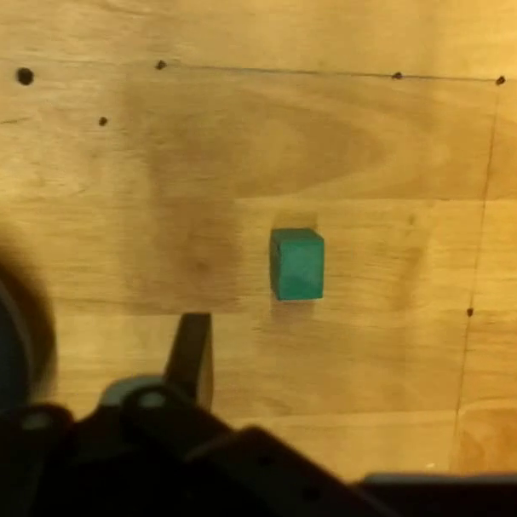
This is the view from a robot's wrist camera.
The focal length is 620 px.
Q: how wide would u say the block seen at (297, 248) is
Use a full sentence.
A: From the image, the width of the block seen at (297, 248) is estimated at 3.4 centimeters.
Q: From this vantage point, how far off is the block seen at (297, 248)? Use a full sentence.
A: The block seen at (297, 248) has a depth from the camera of 37.5 centimeters.
